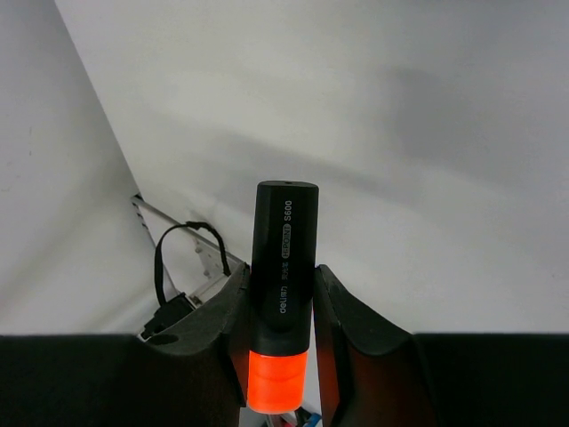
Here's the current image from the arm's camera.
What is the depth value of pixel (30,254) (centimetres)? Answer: 67.1cm
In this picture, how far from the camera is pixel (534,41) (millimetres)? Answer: 179mm
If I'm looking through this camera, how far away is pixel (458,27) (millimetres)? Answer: 197mm
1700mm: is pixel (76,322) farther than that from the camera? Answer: No
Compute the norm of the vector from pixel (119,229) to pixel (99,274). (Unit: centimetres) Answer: 11.4cm
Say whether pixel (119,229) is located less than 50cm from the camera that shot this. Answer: No
